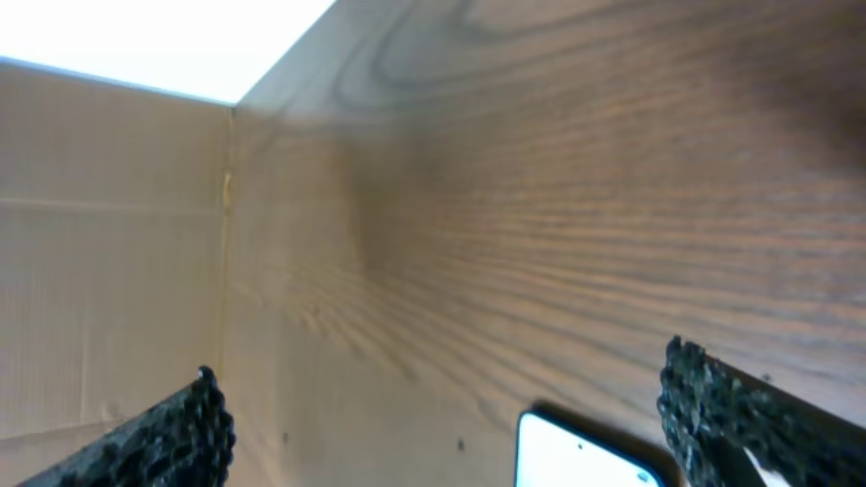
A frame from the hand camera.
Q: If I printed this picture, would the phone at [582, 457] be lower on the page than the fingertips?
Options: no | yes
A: yes
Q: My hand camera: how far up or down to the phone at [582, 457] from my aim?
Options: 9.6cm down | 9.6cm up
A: 9.6cm down
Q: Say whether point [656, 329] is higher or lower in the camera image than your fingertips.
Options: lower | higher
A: higher
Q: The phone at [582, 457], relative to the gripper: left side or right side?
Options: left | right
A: right
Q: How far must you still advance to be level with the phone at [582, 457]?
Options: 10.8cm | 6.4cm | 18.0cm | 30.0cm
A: 6.4cm
